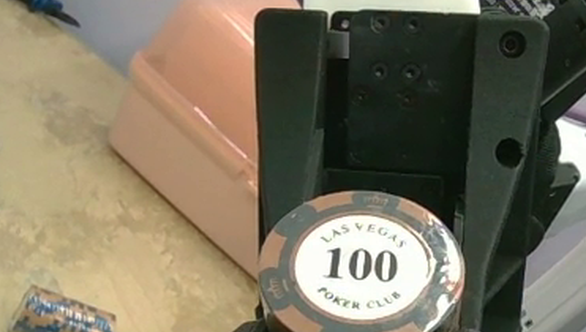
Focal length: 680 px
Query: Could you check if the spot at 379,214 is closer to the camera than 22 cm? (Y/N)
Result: Y
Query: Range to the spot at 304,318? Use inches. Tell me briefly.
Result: Relative to the camera, the spot at 304,318 sits at a depth of 4.9 in.
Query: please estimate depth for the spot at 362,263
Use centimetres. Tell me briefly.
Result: The camera is separated from the spot at 362,263 by 13.0 cm.
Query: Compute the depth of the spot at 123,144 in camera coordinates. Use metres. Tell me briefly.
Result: The spot at 123,144 appears at a camera distance of 0.779 m.
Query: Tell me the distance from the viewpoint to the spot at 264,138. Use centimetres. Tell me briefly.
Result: The estimated depth of the spot at 264,138 from the camera is 20.5 cm.
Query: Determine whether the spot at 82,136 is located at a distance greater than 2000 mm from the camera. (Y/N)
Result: N
